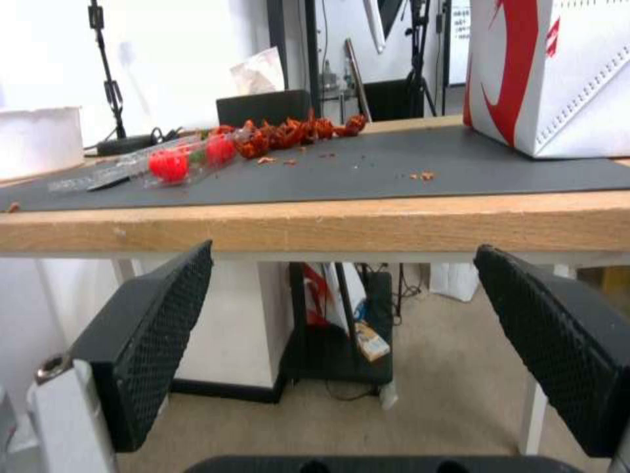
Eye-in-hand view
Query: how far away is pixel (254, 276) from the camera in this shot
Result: Around 108.5 cm.
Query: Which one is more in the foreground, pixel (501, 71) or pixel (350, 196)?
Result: Pixel (350, 196).
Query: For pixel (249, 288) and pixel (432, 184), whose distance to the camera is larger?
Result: Pixel (249, 288).
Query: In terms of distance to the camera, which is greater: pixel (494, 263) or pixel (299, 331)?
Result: Pixel (299, 331).
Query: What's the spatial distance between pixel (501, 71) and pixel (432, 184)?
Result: Around 17.2 cm.
